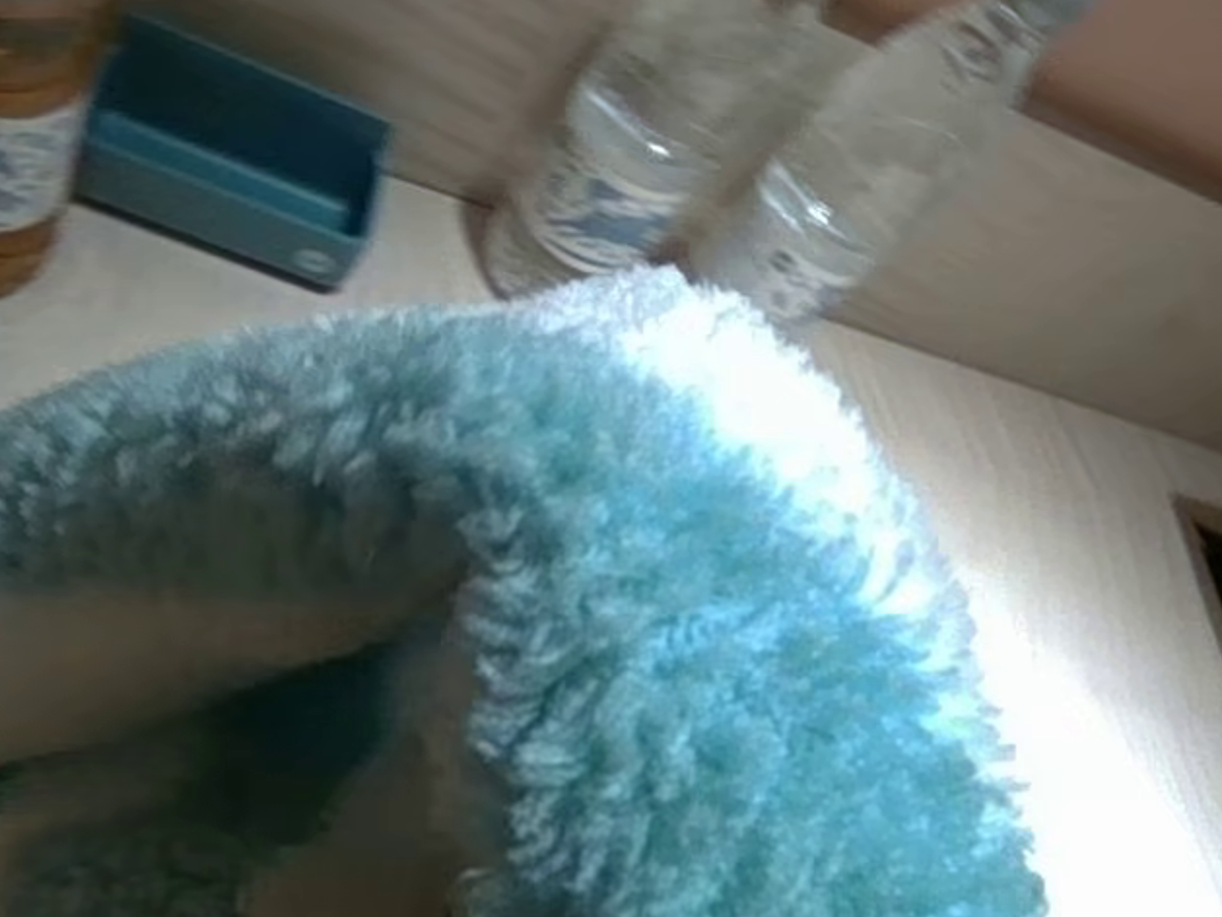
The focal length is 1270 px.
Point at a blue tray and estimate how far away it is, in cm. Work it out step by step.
Location: (232, 156)
Endpoints: (201, 243), (271, 68)
Size in pixels = √((271 − 201)² + (243 − 68)²) = 188 px
True size ≈ 7.4 cm
Depth = focal length × true size / size in pixels = 1270 × 7.4 / 188 = 50.0 cm
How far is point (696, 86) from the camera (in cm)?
47.0
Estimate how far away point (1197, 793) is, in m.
0.66
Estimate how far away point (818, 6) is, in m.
0.46
